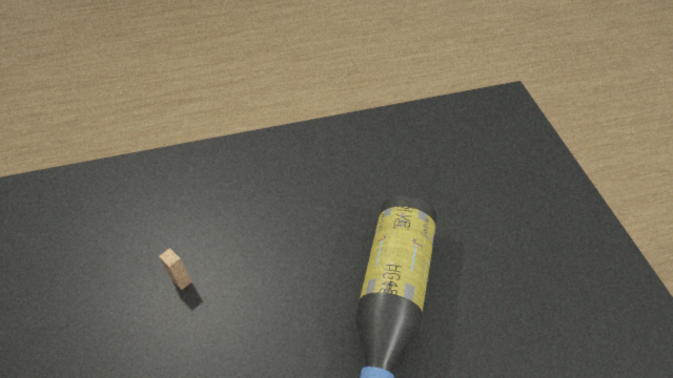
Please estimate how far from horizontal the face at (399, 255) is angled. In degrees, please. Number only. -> 3
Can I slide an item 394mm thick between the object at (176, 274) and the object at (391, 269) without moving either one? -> no
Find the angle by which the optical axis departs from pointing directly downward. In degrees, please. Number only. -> 37
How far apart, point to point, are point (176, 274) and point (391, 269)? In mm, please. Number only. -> 224
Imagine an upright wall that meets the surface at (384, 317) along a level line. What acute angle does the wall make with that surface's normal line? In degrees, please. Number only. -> 26
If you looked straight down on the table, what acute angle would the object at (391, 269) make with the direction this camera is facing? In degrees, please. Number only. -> 14
